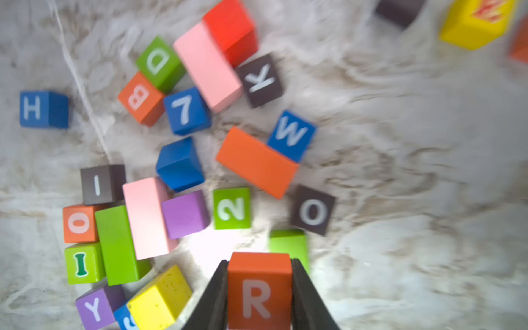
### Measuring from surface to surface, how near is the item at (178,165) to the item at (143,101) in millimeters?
20

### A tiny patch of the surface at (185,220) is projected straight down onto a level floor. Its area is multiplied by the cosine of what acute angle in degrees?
1

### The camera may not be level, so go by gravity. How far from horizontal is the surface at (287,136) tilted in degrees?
0

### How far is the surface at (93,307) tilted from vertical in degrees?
89

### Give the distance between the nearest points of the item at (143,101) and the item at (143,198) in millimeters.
42

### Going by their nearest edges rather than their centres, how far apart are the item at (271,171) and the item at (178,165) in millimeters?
17

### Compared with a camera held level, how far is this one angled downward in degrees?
86

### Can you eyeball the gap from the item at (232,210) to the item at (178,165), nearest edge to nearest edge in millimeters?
16

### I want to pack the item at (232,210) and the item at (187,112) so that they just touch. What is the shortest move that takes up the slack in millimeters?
47

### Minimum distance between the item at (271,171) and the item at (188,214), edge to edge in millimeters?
28

